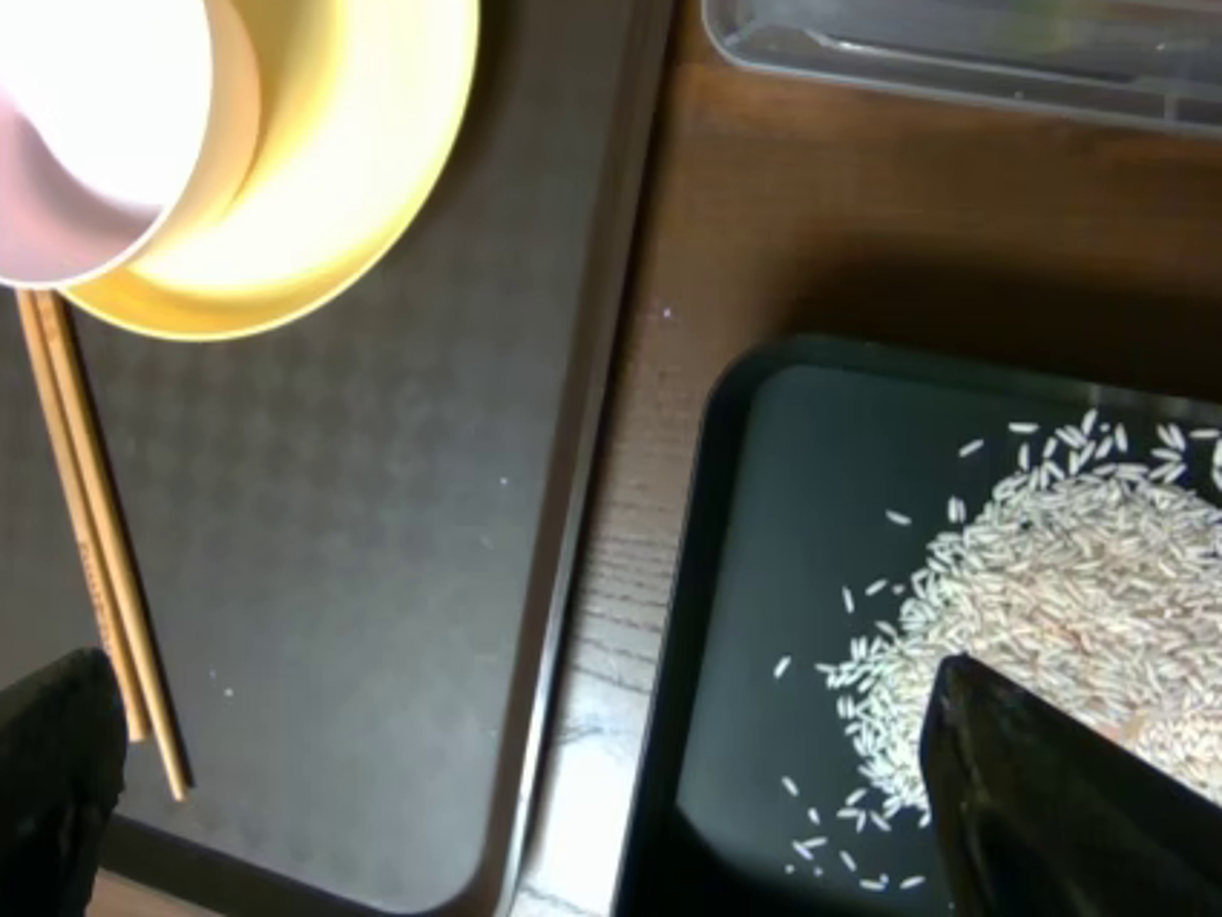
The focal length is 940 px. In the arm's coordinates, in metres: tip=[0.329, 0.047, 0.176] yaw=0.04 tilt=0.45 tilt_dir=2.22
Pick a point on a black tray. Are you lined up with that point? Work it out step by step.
Black tray: pixel (754, 599)
Going straight down, the gripper lands at: (685, 480)
Offset right in the picture ≈ 0.020 m
Offset up in the picture ≈ -0.034 m
Picture right, in the arm's axes = (cos(yaw), sin(yaw)) = (cos(0.04), sin(0.04)) = (0.999, 0.040)
Picture up, in the arm's axes = (-sin(yaw), cos(yaw)) = (-0.040, 0.999)
Move = offset right · picture right + offset up · picture up = 0.020 · (0.999, 0.040) + (-0.034) · (-0.040, 0.999) = (0.021, -0.033) m
Goal = tip + move = (0.329, 0.047) + (0.021, -0.033) = (0.350, 0.014) m
Length of the move = √(0.021² + (-0.033)²) = 0.039 m
Lined up (within 0.02 m)? 0.039 ≥ 0.02, so no
